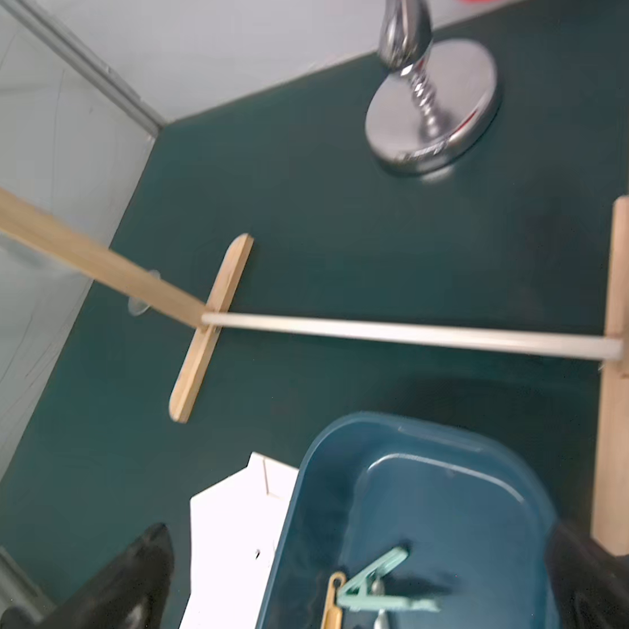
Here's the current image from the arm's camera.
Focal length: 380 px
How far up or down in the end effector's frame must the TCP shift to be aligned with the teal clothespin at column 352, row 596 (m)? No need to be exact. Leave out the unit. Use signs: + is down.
0.20
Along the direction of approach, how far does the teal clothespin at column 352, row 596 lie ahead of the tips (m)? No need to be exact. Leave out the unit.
0.10
